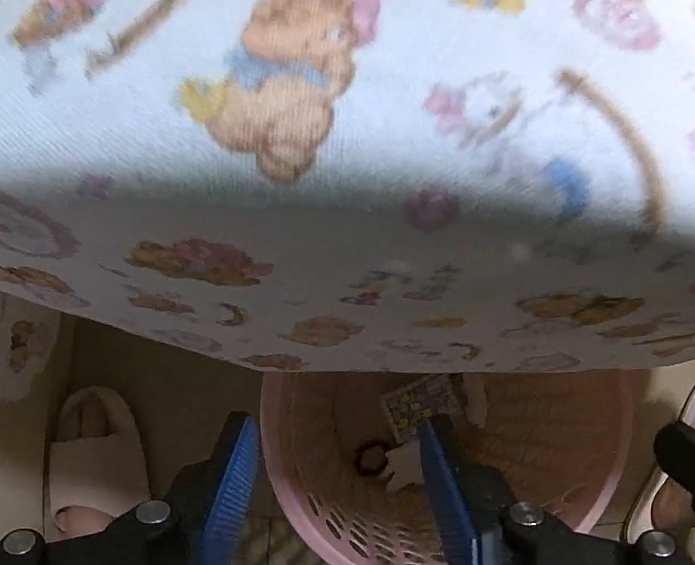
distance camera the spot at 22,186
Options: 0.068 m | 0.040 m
0.068 m
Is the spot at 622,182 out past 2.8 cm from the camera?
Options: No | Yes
Yes
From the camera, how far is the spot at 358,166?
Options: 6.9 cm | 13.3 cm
6.9 cm
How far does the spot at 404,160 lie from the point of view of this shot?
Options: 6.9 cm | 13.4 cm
6.9 cm
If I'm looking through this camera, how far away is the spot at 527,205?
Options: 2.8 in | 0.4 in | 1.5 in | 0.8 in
2.8 in
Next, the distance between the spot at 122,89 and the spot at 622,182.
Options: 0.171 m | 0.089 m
0.089 m
